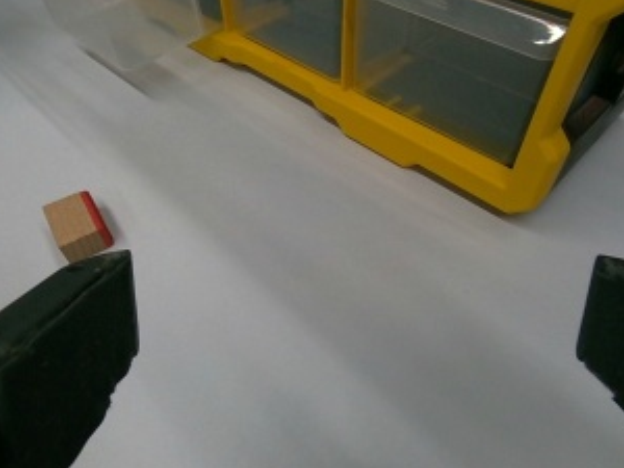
1. Give the 3D distance separating the surface at (419,427) and the surface at (498,256). Use a full sentence.
The real-world distance between the surface at (419,427) and the surface at (498,256) is approximately 9.8 cm.
2. Estimate depth: the surface at (431,396). Use a full sentence.
As far as I can tell, the surface at (431,396) is 18.4 cm from the camera.
3. Estimate the distance that separates the surface at (423,121) and the surface at (383,175). Use a full sentence.
The surface at (423,121) and the surface at (383,175) sit about 3.8 cm from each other.
4. For this image, determine the depth of the surface at (194,119). Use a full sentence.
The surface at (194,119) sits 31.5 cm from the camera.
5. Depth reading at the surface at (419,427)? Use a full sentence.
The scene depth at the surface at (419,427) is 17.6 cm.
6. Camera-wise, the surface at (383,175) or the surface at (63,23), which is closer? Use a full sentence.
When the surface at (383,175) and the surface at (63,23) are compared by distance to the camera, the closer is the surface at (383,175).
